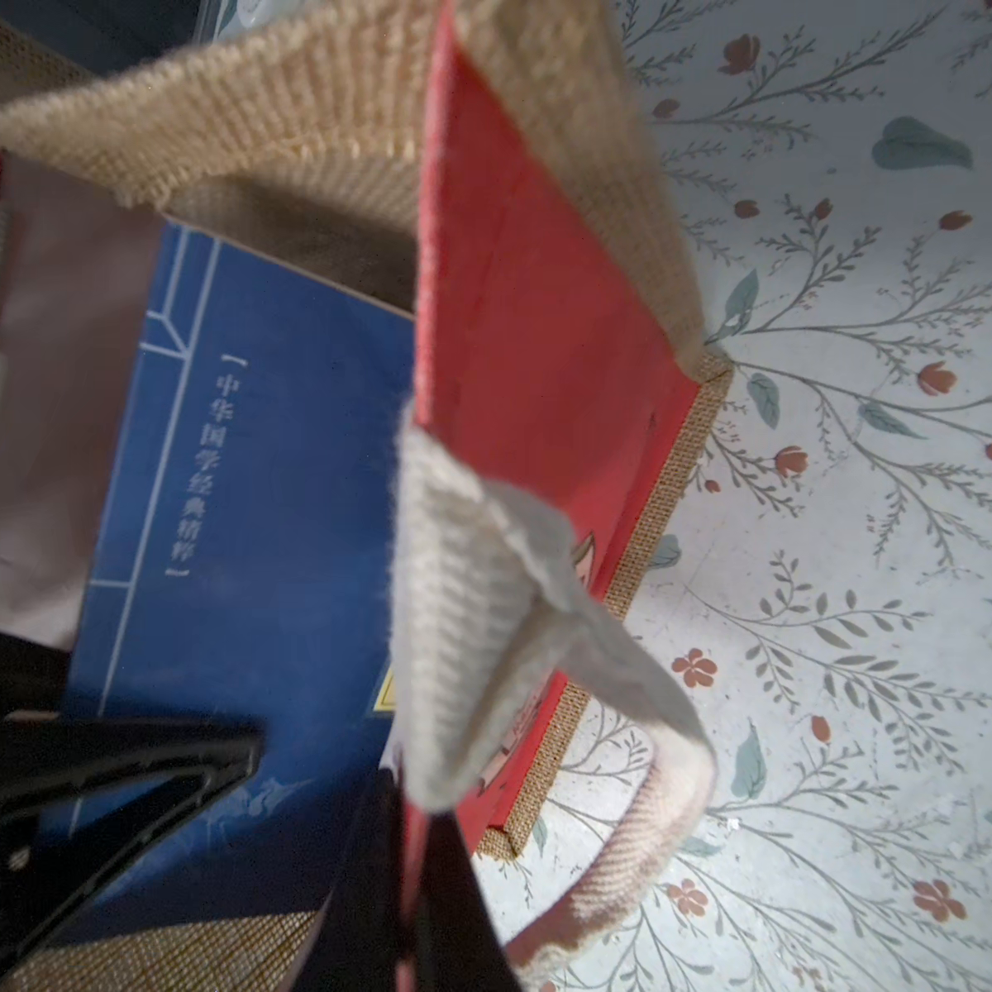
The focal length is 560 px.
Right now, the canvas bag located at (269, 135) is 10.3 centimetres from the gripper tips.
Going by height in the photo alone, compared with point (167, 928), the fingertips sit higher.
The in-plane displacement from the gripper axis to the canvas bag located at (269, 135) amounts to 2.3 centimetres left and 9.5 centimetres up.
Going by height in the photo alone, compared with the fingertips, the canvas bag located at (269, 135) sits higher.
